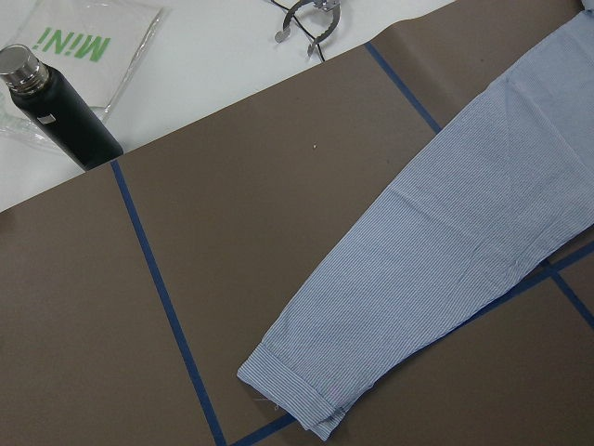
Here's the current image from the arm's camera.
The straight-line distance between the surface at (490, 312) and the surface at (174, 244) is 14.8 inches.
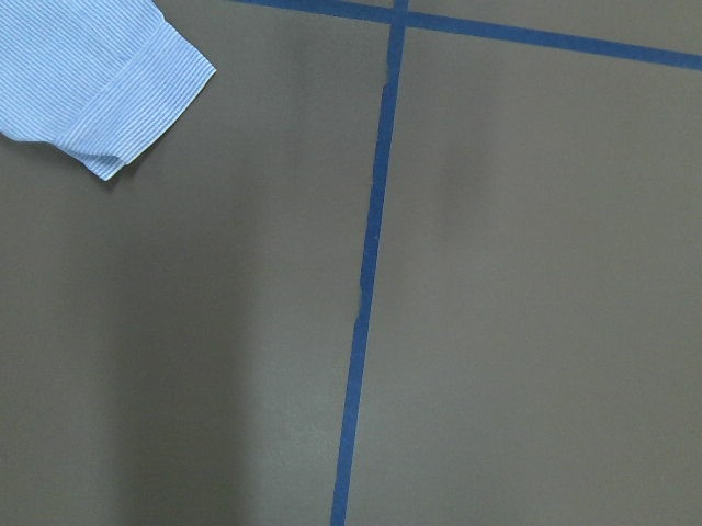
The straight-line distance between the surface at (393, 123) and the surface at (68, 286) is 9.4 inches.
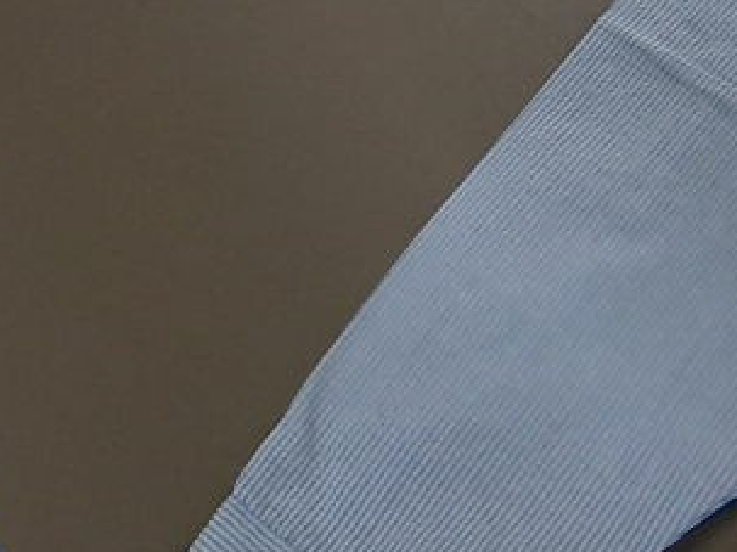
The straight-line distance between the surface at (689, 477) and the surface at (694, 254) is 3.4 inches.
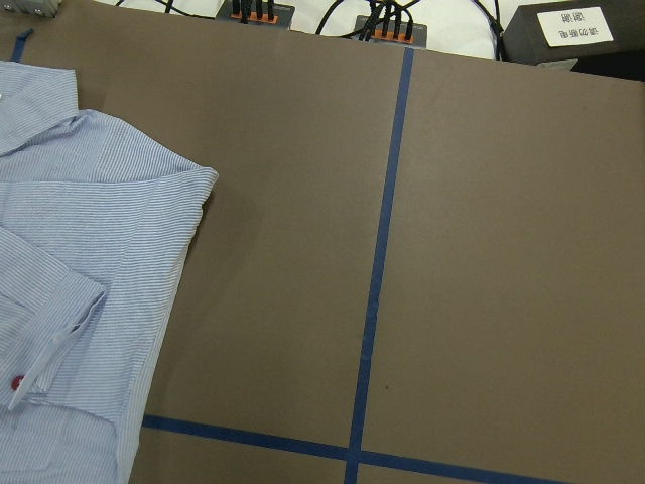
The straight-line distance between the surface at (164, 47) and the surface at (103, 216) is 7.5 inches.
